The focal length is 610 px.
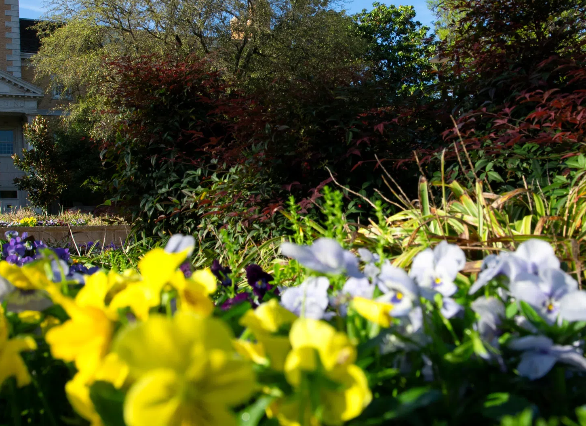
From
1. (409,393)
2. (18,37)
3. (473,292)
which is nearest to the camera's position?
(409,393)

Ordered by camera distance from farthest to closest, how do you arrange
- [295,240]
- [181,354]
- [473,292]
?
[295,240]
[473,292]
[181,354]

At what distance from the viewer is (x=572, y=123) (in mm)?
3111

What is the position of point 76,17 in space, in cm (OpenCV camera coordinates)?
(-734, -668, 2027)

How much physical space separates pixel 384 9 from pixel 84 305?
32.1 metres

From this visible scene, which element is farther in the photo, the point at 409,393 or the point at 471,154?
the point at 471,154

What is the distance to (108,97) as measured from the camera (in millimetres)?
5614

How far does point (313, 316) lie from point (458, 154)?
8.58 feet

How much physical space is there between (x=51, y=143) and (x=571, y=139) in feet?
56.7

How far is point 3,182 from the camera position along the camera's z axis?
112 ft

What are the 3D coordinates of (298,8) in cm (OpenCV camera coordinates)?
(20, -703, 2016)

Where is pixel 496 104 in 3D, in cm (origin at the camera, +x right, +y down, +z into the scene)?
(134, -72, 392)

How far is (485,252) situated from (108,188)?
448 centimetres

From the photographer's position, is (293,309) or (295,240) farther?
(295,240)

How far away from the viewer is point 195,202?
461cm

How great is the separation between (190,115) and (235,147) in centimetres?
115

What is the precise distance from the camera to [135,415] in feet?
1.91

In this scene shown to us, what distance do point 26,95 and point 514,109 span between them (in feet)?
110

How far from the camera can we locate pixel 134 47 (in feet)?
65.0

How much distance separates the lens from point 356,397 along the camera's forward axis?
2.33ft

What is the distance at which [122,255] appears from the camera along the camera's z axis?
4154 millimetres

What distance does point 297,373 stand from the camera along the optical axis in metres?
0.71

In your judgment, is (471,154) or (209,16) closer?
(471,154)
